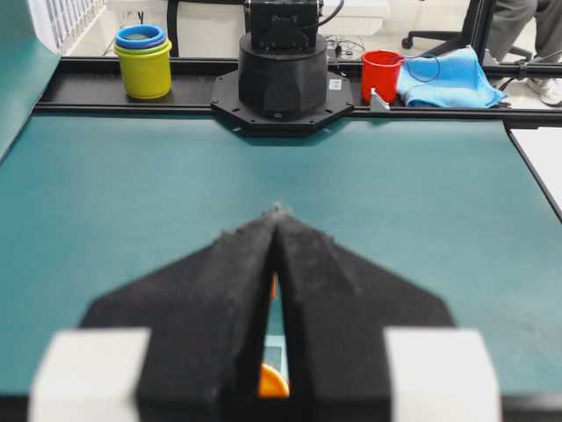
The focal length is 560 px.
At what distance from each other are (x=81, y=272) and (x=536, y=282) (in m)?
0.43

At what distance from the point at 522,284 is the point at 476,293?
0.05m

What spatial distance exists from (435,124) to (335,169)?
0.23m

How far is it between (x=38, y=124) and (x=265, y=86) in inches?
14.18

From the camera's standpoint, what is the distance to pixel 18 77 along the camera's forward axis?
83.9cm

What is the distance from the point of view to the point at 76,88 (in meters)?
0.94

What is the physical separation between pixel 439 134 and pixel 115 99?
1.661ft

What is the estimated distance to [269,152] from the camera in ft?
2.50

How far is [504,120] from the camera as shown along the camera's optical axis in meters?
0.84

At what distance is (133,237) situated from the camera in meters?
0.58

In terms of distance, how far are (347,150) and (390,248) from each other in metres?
0.23

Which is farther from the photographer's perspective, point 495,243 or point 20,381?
point 495,243

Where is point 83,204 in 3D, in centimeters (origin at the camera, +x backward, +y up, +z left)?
(-64.0, 0.3, 21.4)

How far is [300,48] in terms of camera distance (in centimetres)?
72.3

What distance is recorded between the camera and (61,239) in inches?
22.85

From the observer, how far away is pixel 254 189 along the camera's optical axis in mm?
674

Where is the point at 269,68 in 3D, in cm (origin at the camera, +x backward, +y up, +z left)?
(-72.5, 18.1, 0.2)

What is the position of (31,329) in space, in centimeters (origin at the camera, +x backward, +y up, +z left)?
(-46.9, -10.2, 20.2)

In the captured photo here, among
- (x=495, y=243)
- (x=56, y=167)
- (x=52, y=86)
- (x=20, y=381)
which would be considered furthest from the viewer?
(x=52, y=86)

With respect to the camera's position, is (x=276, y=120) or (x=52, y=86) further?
(x=52, y=86)

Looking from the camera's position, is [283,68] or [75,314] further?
[283,68]

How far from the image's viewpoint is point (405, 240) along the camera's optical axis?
582 millimetres

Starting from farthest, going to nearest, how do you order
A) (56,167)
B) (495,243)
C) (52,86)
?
1. (52,86)
2. (56,167)
3. (495,243)
